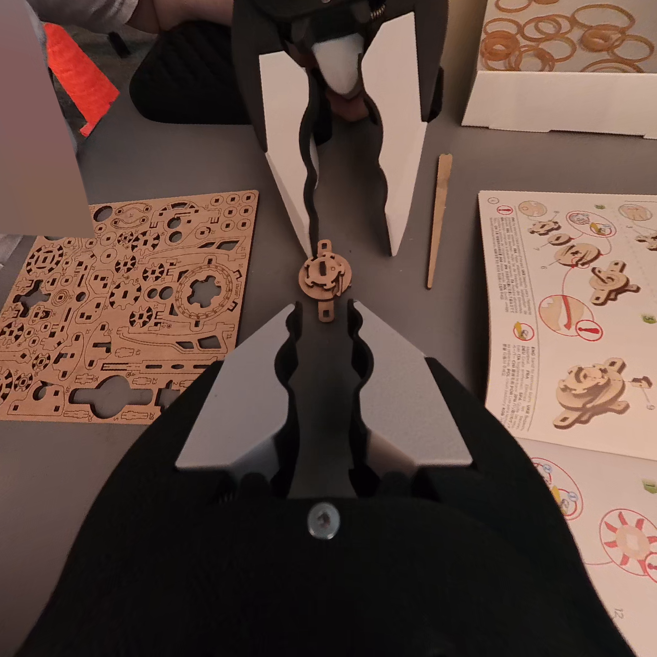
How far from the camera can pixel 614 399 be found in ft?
0.386

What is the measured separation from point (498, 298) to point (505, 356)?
3.0cm

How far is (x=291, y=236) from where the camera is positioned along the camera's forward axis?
7.46 inches

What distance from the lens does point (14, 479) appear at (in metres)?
0.156

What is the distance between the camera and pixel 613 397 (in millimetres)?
118

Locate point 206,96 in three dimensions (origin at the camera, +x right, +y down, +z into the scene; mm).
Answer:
(-102, -195, 231)

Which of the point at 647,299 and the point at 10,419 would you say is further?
the point at 10,419

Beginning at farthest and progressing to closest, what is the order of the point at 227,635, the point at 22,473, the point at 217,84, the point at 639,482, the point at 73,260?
the point at 217,84 → the point at 73,260 → the point at 22,473 → the point at 639,482 → the point at 227,635

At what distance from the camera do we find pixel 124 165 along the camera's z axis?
0.239m

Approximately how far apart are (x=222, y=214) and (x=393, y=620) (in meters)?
0.223

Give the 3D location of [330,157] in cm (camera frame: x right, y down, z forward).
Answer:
(0.1, -13.0, 20.9)

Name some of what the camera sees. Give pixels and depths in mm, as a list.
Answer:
- thin wooden stick (439,220): 173 mm
- laser-cut wooden parts sheet (124,302): 186 mm
- white box (562,103): 172 mm
- open instruction booklet (568,320): 130 mm
- assembly (325,277): 152 mm

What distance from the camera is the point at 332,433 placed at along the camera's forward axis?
0.143 metres

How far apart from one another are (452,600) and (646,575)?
0.443ft

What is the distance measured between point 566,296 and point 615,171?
0.109 meters

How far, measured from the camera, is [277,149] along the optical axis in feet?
0.487

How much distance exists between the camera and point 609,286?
134mm

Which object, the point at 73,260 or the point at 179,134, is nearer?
the point at 73,260
